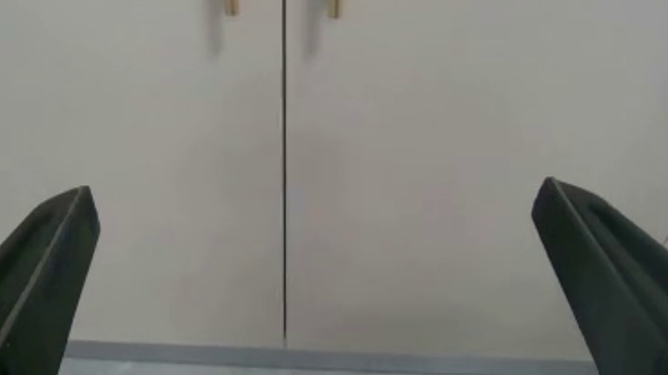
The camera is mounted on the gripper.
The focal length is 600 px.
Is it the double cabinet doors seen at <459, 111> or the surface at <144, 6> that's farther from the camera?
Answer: double cabinet doors seen at <459, 111>
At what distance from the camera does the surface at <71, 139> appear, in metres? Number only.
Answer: 0.525
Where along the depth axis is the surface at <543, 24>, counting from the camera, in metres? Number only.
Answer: 0.491
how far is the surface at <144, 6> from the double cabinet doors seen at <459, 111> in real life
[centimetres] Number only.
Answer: 28.2
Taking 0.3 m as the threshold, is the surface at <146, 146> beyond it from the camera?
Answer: yes
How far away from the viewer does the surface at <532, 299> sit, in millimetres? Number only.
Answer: 681
